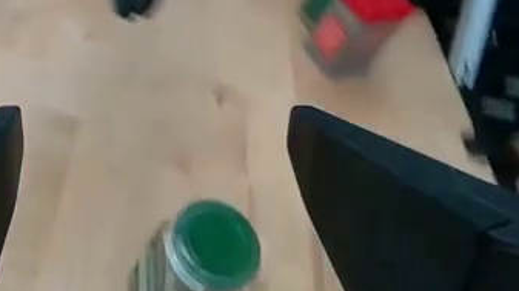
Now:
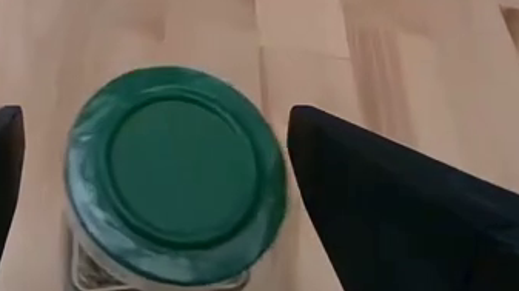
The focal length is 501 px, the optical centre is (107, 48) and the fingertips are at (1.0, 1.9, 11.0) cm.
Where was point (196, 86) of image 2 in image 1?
[217, 210]
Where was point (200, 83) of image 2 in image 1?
[219, 209]
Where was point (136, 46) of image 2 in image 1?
[172, 176]
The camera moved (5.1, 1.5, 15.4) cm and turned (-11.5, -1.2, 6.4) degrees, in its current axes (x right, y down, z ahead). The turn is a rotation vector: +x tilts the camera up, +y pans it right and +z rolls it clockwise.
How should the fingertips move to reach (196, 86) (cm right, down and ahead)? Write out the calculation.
In image 1: (217, 210)
Lens distortion: small, but there's too little parallax to triangulate reliably
Estimated depth ≈ 10.4 cm
Right of the camera = (x − centre x) × depth ÷ focal length = (196 − 107) × 10.4 ÷ 501 = 1.8 cm
Down from the camera = (y − centre y) × depth ÷ focal length = (86 − 48) × 10.4 ÷ 501 = 0.8 cm
Offset = (right, down, depth) − fingertips = (1.8, 0.8, 10.4) − (1.0, 1.9, 11.0) = (0.8, -1.1, -0.6) cm
Would closing now pinch that exact spot? maybe
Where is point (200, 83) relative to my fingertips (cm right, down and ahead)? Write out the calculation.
In image 1: (219, 209)
Lens distortion: small, but there's too little parallax to triangulate reliably
Estimated depth ≈ 10.5 cm
Right of the camera = (x − centre x) × depth ÷ focal length = (200 − 107) × 10.5 ÷ 501 = 1.9 cm
Down from the camera = (y − centre y) × depth ÷ focal length = (83 − 48) × 10.5 ÷ 501 = 0.7 cm
Offset = (right, down, depth) − fingertips = (1.9, 0.7, 10.5) − (1.0, 1.9, 11.0) = (0.9, -1.2, -0.5) cm
Would closing now pinch that exact spot? maybe
